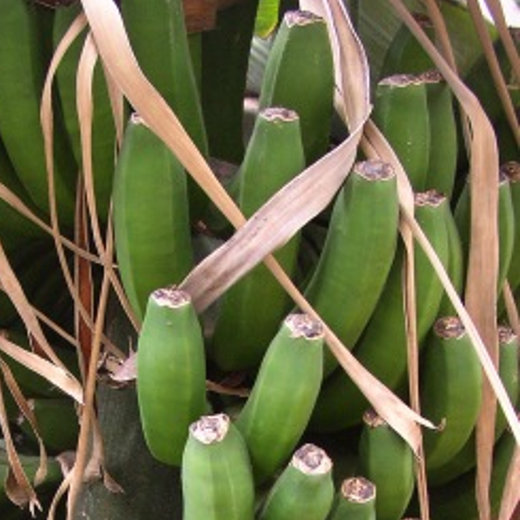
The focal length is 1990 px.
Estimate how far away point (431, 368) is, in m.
1.073
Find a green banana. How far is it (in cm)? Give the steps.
Pixel: (260, 285)
Edge pixels: (240, 368), (279, 109)
Size in the image = √((279 − 240)² + (368 − 109)²) = 262 px
Physical size ≈ 13.7 cm
Depth = focal length × physical size ÷ size in the image = 1990 × 13.7 ÷ 262 = 104.1 cm
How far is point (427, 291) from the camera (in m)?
1.036
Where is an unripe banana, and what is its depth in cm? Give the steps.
Pixel: (170, 372)
Edge pixels: (168, 463), (172, 289)
Size in the image = √((172 − 168)² + (463 − 289)²) = 174 px
Physical size ≈ 8.9 cm
Depth = focal length × physical size ÷ size in the image = 1990 × 8.9 ÷ 174 = 101.8 cm
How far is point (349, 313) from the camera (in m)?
1.031
